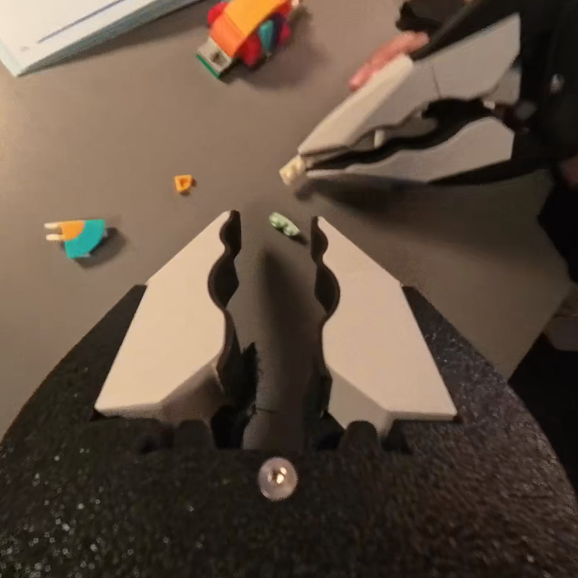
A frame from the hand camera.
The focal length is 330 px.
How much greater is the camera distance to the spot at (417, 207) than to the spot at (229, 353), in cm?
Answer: 14.3 centimetres
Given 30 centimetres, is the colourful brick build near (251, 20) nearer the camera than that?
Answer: Yes
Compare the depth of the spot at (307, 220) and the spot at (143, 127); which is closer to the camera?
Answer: The spot at (143, 127)
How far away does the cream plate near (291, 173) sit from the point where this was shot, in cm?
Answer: 16.6 centimetres
